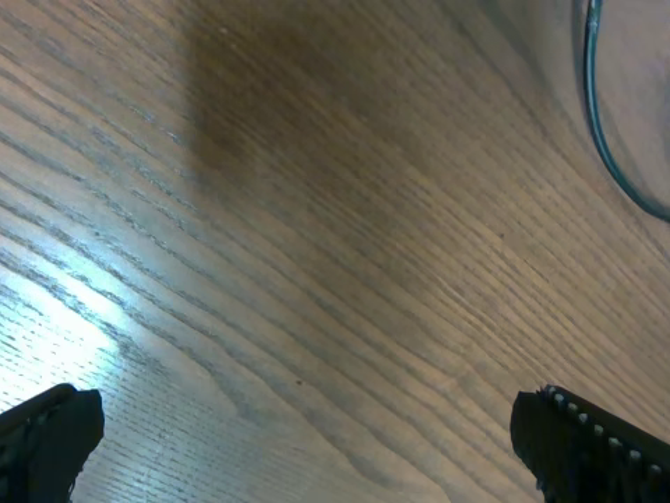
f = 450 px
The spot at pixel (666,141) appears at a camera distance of 242 millimeters.
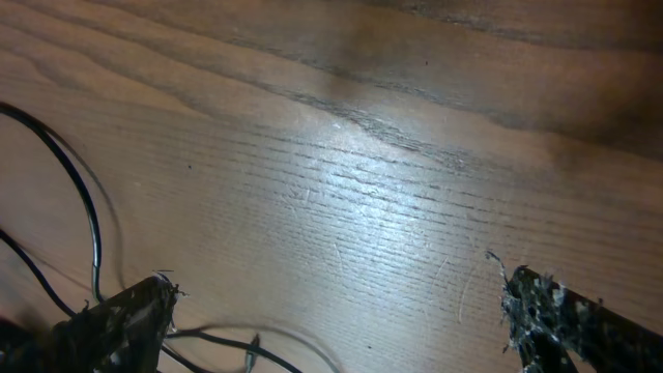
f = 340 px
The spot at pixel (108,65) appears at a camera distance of 157 millimeters.
